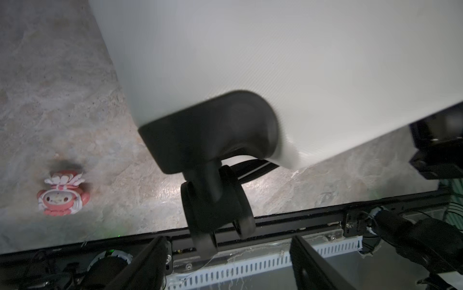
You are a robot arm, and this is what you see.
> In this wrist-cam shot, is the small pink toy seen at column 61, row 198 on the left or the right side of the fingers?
Left.
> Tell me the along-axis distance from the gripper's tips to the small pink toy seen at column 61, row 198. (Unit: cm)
Roughly 10.9 centimetres.
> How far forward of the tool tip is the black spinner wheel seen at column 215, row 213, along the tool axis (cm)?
Roughly 1.2 centimetres.
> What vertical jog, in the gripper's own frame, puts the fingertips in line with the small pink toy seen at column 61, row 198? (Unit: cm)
Down by 7.4 centimetres.
